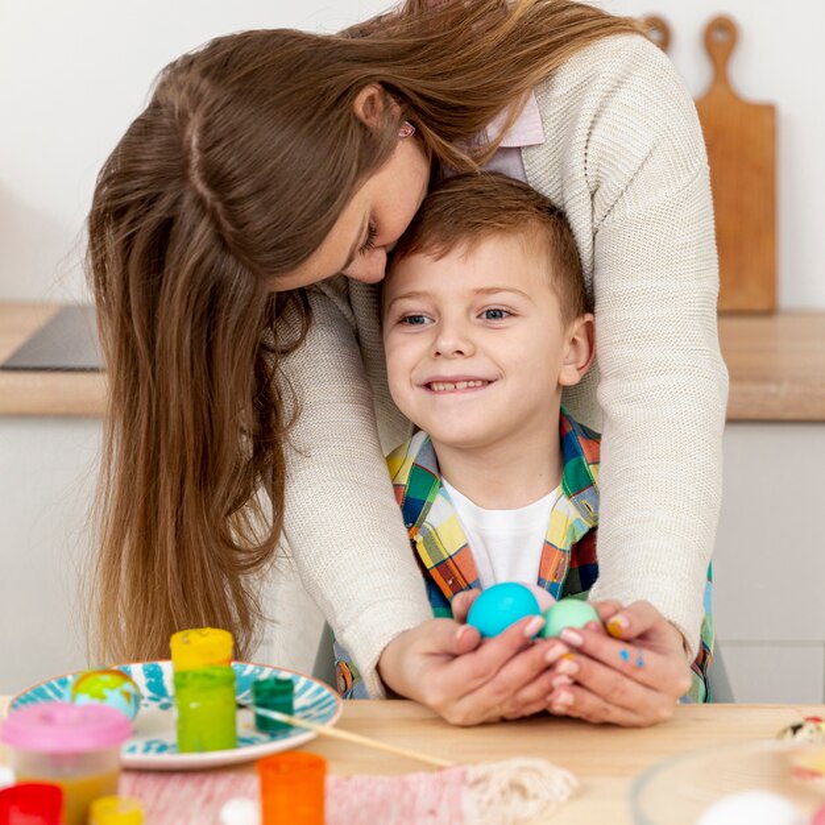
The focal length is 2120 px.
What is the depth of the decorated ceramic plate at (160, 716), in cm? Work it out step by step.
Edge pixels: (12, 709), (341, 709)
True size ≈ 20.3 cm
Size in the image = 341 - 12 = 329 px
Distance = focal length * true size / size in the image = 2120 * 20.3 / 329 = 130.8 cm
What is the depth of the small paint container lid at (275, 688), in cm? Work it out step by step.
Edge pixels: (251, 691), (294, 687)
True size ≈ 2.6 cm
Size in the image = sqrt((294 - 251)^2 + (691 - 687)^2) = 43 px
Distance = focal length * true size / size in the image = 2120 * 2.6 / 43 = 128.2 cm
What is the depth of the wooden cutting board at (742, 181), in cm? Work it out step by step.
Edge pixels: (725, 16), (761, 313)
True size ≈ 35.6 cm
Size in the image = sqrt((761 - 725)^2 + (313 - 16)^2) = 299 px
Distance = focal length * true size / size in the image = 2120 * 35.6 / 299 = 252.4 cm
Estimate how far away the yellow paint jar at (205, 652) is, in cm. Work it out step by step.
Edge pixels: (170, 652), (234, 644)
True size ≈ 4.0 cm
Size in the image = sqrt((234 - 170)^2 + (652 - 644)^2) = 64 px
Distance = focal length * true size / size in the image = 2120 * 4.0 / 64 = 132.5 cm
